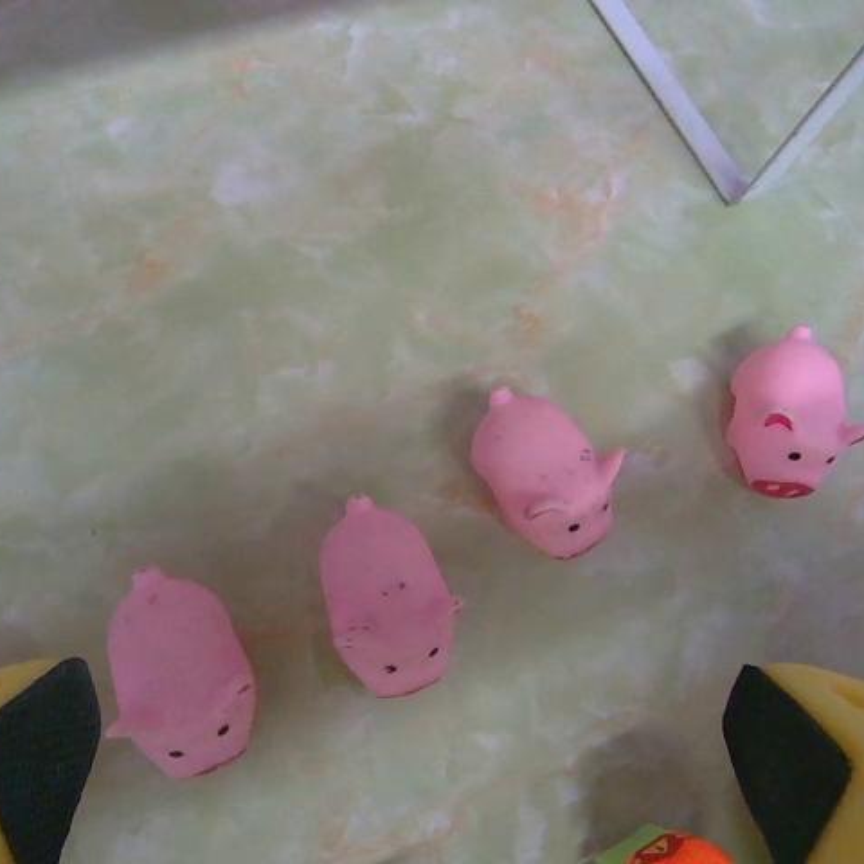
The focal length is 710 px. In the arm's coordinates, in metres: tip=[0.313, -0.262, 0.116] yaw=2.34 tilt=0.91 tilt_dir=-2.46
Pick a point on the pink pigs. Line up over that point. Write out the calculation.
Pink pigs: pixel (389, 612)
Where the gripper would land: (374, 684)
Gap right in the image ~ 0.003 m
Gap up in the image ~ 0.016 m
Image right, in the arm's axes = (cos(yaw), sin(yaw)) = (cos(2.34), sin(2.34)) = (-0.696, 0.718)
Image up, in the arm's axes = (-sin(yaw), cos(yaw)) = (-0.718, -0.696)
Move = gap right * image right + gap up * image up = 0.003 * (-0.696, 0.718) + 0.016 * (-0.718, -0.696) = (-0.014, -0.009) m
New position = tip + move = (0.313, -0.262) + (-0.014, -0.009) = (0.299, -0.271) m
Distance to move = sqrt((-0.014)**2 + (-0.009)**2) = 0.017 m
Lined up before moving (within 0.02 m)? 0.017 < 0.02, so yes
